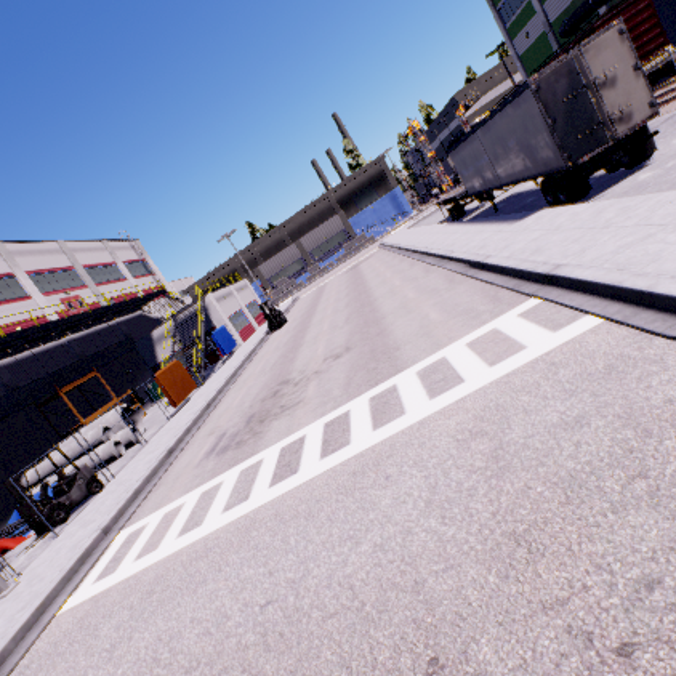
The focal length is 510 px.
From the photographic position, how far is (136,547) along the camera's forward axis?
9749 millimetres

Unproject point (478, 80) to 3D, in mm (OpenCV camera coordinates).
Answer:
(18934, -34773, 77559)

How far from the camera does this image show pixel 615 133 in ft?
54.1

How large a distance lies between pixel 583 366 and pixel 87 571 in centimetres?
1004

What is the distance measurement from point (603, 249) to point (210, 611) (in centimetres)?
886

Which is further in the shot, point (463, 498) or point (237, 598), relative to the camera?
point (237, 598)

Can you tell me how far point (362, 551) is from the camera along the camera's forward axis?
5358 mm

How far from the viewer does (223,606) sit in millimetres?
5825

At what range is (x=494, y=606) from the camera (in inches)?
148

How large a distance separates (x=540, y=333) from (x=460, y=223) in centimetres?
2116

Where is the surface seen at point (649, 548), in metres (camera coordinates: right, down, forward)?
(2.15, 1.48, 3.58)

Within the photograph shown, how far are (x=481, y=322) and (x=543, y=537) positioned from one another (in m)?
6.98

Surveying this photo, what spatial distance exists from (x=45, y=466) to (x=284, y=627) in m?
23.1

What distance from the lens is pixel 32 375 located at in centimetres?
2943

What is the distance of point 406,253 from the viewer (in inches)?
1301

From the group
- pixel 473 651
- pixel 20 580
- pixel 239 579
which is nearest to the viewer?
pixel 473 651

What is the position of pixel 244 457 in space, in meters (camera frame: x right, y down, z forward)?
(-2.17, 2.78, 11.44)

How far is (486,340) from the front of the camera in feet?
31.5

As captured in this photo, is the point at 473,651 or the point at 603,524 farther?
the point at 603,524

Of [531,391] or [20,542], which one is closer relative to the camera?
[531,391]

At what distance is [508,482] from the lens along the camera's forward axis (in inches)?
203

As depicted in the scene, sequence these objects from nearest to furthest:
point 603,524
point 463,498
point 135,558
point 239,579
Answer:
point 603,524, point 463,498, point 239,579, point 135,558

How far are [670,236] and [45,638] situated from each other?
12064 mm
